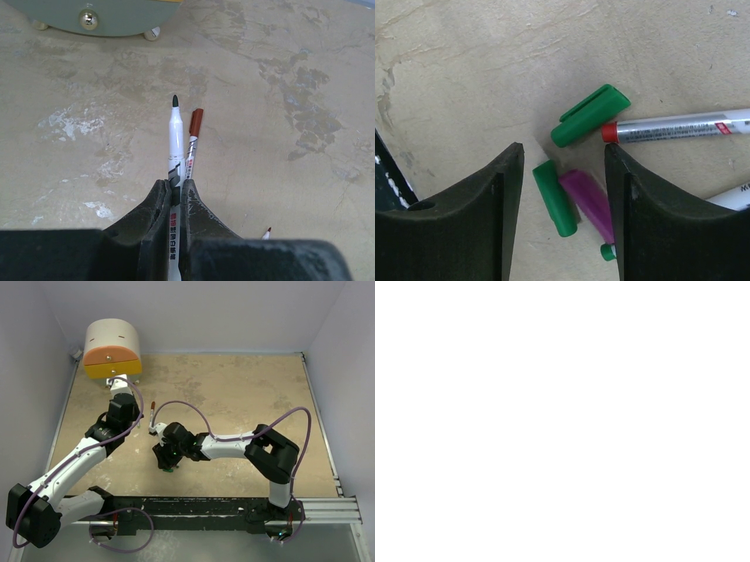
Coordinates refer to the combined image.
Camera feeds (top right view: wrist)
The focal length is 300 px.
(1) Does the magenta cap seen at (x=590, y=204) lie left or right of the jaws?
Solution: Right.
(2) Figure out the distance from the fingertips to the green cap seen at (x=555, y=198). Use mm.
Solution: Approximately 30 millimeters.
